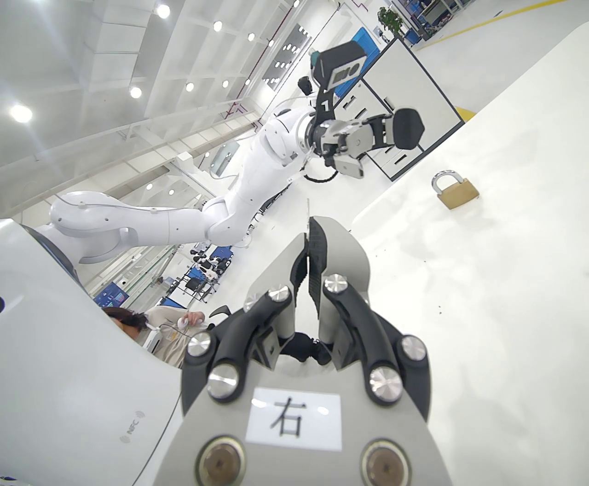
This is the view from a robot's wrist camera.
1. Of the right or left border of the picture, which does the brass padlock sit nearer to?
right
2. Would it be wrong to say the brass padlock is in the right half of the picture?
no
